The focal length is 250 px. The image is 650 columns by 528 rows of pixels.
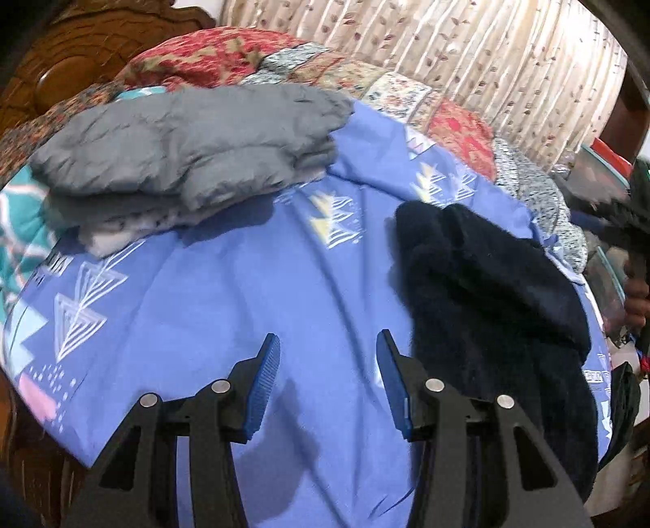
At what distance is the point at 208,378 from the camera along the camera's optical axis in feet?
0.646

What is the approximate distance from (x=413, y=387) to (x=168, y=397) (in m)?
0.209

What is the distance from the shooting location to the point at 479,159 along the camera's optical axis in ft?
1.753

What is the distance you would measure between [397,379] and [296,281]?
218 mm

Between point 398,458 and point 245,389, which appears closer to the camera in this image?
point 245,389

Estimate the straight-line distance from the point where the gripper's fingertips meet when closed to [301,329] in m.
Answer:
0.125

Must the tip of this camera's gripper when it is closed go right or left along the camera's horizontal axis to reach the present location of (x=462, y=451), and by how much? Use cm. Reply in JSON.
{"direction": "right", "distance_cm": 3.5}

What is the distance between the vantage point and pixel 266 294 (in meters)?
0.268

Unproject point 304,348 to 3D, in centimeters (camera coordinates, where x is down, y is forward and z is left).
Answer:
(7.1, 23.9, 2.0)

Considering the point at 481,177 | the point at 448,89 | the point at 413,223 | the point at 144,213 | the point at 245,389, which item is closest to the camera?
the point at 245,389

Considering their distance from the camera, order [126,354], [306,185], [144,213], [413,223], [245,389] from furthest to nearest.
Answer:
[306,185]
[413,223]
[144,213]
[126,354]
[245,389]

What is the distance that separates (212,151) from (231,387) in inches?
10.24

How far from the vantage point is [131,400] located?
155 millimetres

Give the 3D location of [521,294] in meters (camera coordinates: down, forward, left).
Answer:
(0.024, 0.266, -0.269)

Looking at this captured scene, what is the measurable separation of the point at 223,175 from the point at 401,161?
419mm

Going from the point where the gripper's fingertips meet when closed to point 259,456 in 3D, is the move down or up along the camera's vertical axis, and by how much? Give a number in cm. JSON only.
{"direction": "down", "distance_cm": 11.5}

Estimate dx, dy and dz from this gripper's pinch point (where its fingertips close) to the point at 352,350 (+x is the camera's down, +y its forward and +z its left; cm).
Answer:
(4.2, 12.0, -2.8)

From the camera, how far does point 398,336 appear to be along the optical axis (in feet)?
0.916

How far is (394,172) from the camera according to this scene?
1.617 feet

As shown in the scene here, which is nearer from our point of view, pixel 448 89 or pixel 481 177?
pixel 481 177

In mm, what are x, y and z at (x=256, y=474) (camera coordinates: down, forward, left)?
(162, 152, 56)

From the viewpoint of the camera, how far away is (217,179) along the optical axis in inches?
9.24

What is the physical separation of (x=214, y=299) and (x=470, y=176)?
2.063ft

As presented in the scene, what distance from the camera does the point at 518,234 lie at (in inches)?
20.92

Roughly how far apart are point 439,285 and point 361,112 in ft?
1.451

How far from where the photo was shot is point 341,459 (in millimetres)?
173

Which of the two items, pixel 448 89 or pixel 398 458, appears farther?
pixel 448 89
